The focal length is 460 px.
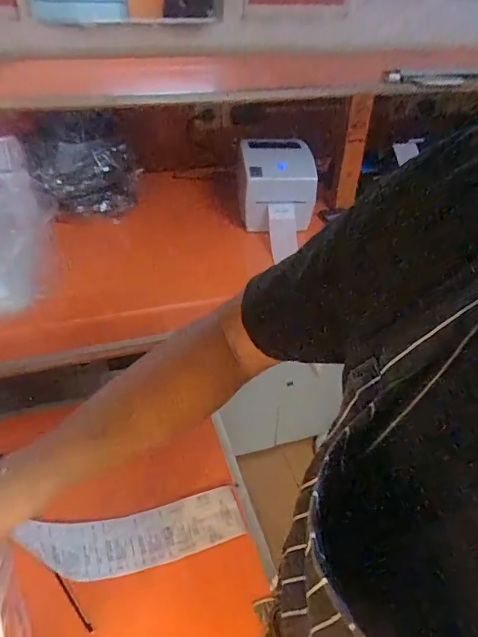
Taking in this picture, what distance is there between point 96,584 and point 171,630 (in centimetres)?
11.3

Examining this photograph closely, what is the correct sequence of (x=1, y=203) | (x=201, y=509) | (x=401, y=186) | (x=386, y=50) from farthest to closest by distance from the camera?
(x=386, y=50) > (x=401, y=186) > (x=1, y=203) > (x=201, y=509)

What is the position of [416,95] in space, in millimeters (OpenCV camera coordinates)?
(445, -560, 1158)

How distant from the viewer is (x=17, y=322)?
83.4 cm

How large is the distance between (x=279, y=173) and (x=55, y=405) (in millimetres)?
727

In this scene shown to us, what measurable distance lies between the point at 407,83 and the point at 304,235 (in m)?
0.444

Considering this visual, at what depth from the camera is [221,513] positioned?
2.184ft

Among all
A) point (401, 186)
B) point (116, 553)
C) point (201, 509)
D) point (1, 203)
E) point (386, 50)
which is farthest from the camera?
point (386, 50)

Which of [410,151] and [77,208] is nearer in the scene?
[77,208]

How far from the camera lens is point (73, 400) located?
2.817 feet

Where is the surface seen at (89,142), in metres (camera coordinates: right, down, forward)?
(-0.353, -0.416, 1.089)

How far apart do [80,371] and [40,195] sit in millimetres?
465

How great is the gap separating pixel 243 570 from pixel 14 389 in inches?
19.14

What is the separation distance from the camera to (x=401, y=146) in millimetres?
1232

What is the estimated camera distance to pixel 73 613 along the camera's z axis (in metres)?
0.559

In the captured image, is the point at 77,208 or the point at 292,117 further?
the point at 292,117

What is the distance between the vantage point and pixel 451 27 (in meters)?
1.509

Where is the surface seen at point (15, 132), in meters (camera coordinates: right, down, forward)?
(-0.481, -0.401, 0.993)

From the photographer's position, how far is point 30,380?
80.8 centimetres

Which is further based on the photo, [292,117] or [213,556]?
[292,117]

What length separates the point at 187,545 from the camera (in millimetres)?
631

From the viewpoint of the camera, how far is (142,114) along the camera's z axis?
112.8 centimetres

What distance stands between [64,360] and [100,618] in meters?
0.409
